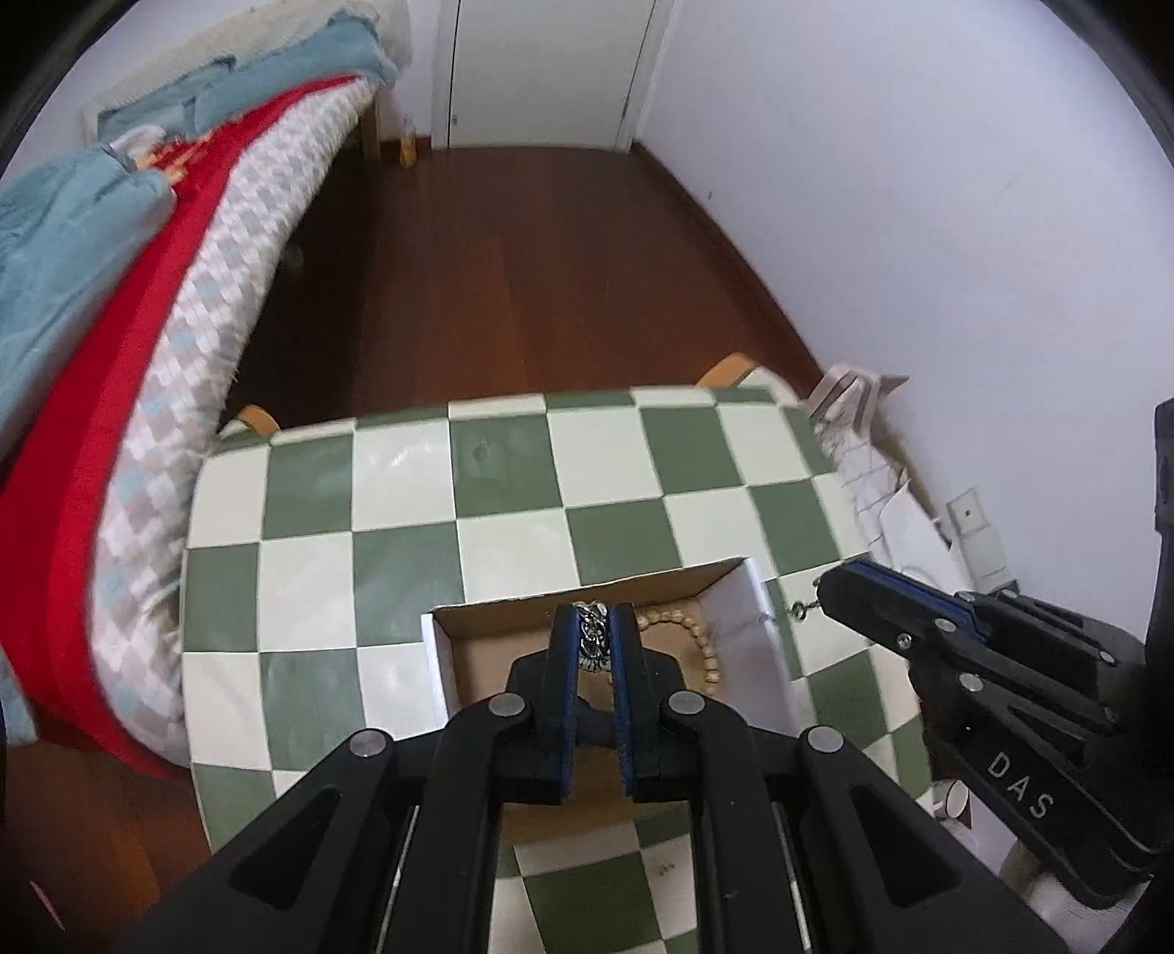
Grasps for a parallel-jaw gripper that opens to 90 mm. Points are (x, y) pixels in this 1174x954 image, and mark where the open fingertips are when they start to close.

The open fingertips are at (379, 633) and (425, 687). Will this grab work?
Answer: No

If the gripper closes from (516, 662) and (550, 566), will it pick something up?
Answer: No

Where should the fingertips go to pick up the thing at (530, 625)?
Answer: [[433, 597], [483, 647]]

